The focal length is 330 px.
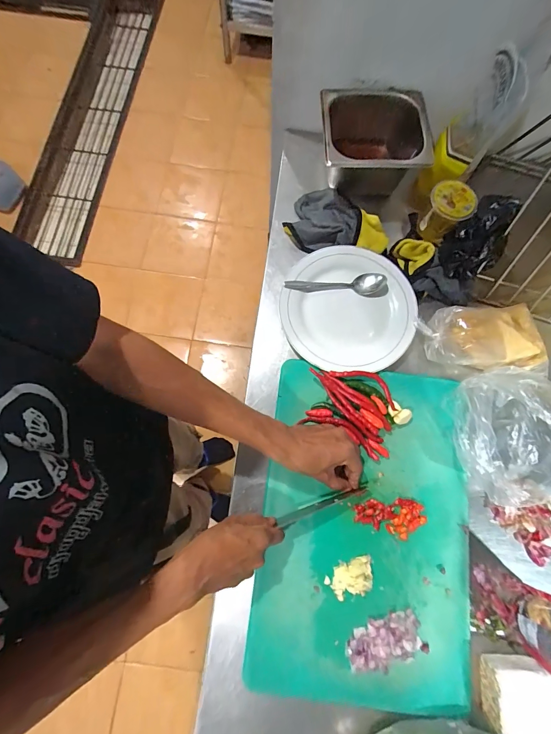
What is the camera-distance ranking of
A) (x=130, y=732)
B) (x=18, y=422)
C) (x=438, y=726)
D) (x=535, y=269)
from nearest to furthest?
(x=18, y=422), (x=438, y=726), (x=535, y=269), (x=130, y=732)

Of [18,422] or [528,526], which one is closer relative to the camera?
[18,422]

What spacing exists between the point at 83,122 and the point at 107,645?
7.534 ft

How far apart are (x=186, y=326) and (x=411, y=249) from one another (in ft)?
4.154

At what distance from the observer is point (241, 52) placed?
1.641 metres

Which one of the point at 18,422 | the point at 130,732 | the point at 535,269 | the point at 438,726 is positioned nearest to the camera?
the point at 18,422

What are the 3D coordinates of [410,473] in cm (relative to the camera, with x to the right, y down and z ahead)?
(20.1, 15.9, 49.4)

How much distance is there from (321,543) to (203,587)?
183 mm

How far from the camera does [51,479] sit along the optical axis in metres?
0.253

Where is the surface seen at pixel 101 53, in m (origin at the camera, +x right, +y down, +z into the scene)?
(-0.975, -1.751, 1.850)

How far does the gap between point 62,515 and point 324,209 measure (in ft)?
1.905

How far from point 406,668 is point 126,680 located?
3.838 ft

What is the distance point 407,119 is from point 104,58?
2.169 metres

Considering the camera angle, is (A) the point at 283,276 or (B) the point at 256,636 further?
(A) the point at 283,276

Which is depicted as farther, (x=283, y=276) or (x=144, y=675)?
(x=144, y=675)

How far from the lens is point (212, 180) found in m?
1.572

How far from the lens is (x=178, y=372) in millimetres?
355

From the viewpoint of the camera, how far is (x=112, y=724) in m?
1.095

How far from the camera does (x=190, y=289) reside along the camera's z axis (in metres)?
1.553

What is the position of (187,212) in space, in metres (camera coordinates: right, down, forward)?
(-0.422, -0.743, 1.591)

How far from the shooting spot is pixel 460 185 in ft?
1.656

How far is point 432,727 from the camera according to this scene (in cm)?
41.3

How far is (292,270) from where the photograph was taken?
55.7 centimetres
